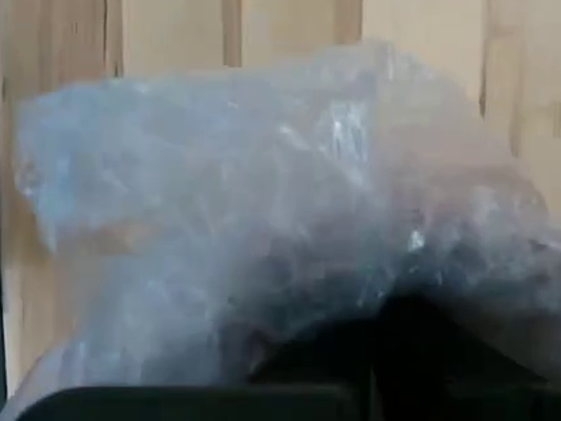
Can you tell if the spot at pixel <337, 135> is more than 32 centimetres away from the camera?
no
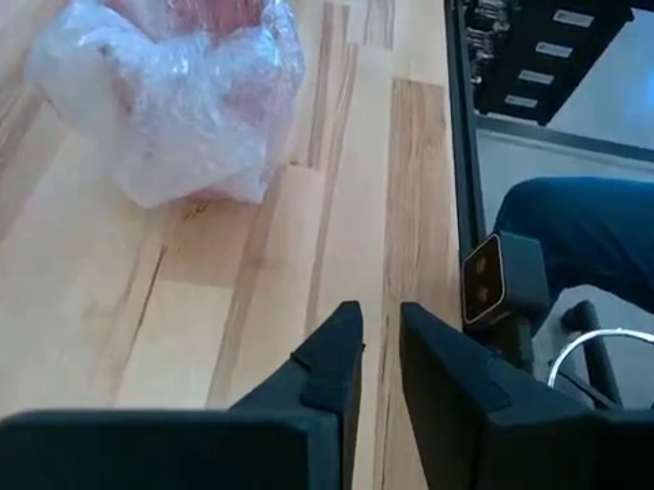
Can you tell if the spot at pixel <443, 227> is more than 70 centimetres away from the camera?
no
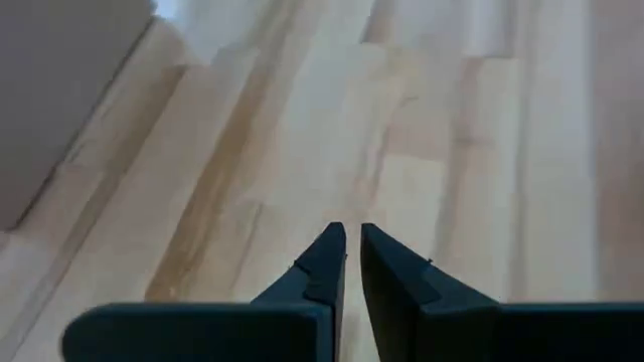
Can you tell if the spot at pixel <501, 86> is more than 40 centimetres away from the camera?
no
